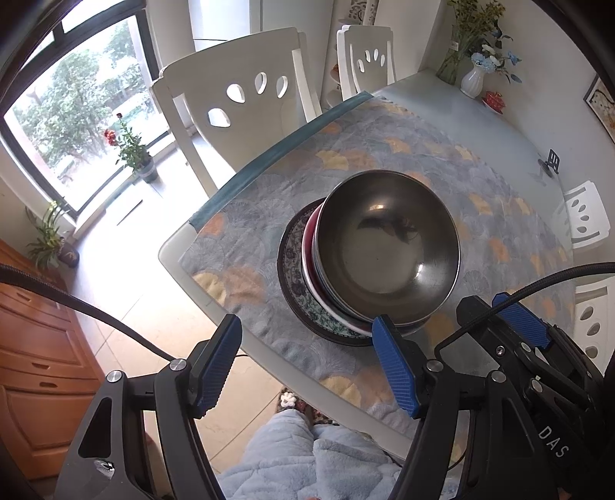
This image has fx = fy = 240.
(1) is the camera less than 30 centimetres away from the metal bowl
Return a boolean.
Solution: true
